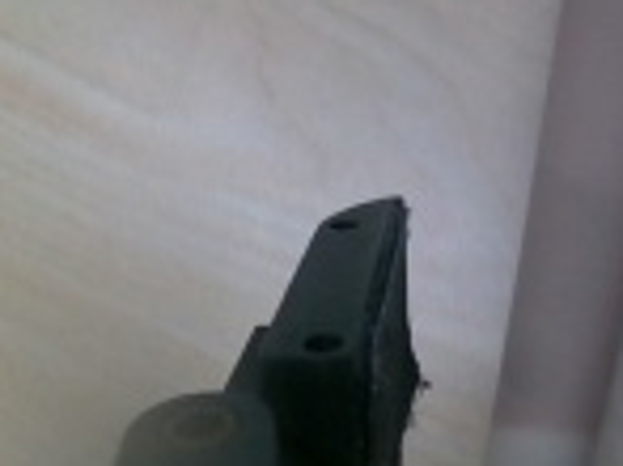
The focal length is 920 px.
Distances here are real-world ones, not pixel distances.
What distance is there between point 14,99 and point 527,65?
0.09 meters

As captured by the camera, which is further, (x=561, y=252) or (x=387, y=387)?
(x=561, y=252)

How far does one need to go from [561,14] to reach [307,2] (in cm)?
4.5

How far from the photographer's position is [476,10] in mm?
154

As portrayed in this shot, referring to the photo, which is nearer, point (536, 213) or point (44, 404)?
point (536, 213)

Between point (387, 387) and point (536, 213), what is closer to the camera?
point (387, 387)

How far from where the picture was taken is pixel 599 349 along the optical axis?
0.13 m

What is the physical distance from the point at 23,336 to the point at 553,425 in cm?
8.7

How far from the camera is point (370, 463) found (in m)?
0.07

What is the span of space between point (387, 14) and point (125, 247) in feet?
0.19

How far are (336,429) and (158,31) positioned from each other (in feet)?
0.38

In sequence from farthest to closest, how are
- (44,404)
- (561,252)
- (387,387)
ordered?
(44,404), (561,252), (387,387)

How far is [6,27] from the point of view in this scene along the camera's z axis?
182 millimetres

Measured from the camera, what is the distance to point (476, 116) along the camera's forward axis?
14.8 cm

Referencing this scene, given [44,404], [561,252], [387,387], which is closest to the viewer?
[387,387]

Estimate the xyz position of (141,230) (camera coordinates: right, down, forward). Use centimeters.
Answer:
(-2.7, 0.0, 16.0)

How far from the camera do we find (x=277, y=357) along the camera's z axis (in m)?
0.07

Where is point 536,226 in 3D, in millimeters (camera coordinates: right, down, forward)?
(34, -1, 135)

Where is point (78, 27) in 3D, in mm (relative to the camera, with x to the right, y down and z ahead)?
(-41, -38, 177)

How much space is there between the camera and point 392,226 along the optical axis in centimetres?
9.7

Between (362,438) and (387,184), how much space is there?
0.262ft

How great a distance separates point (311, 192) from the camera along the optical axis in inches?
6.02

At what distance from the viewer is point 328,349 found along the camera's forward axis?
0.08 m
